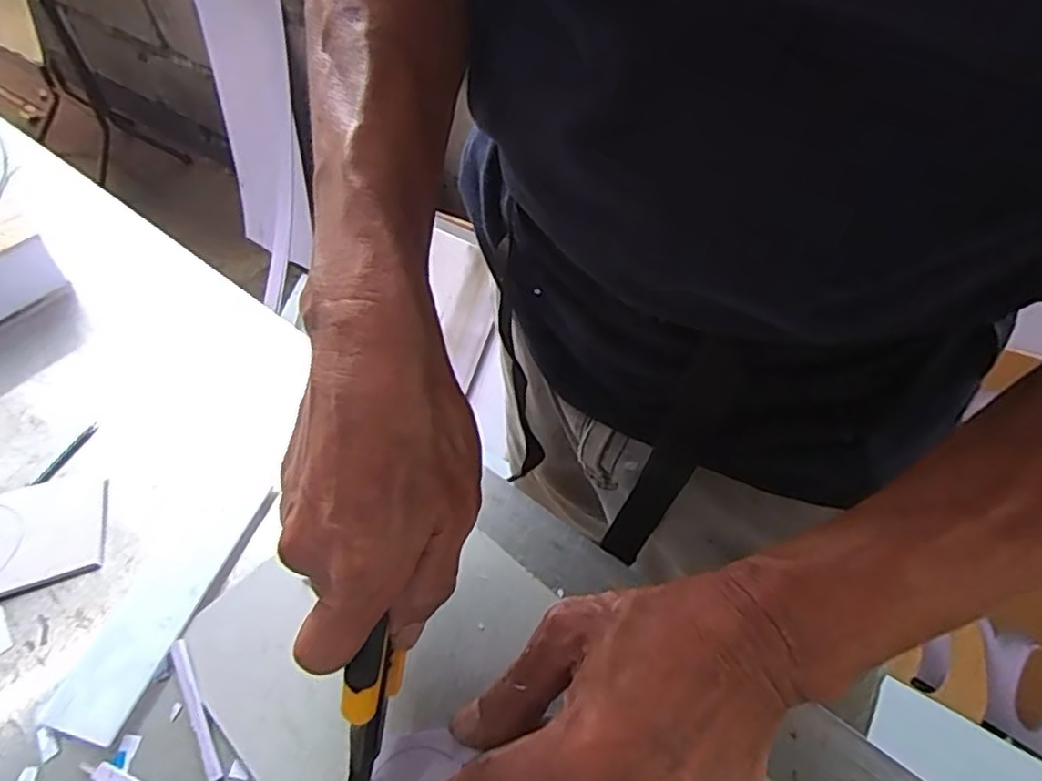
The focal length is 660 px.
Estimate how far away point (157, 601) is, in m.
0.310
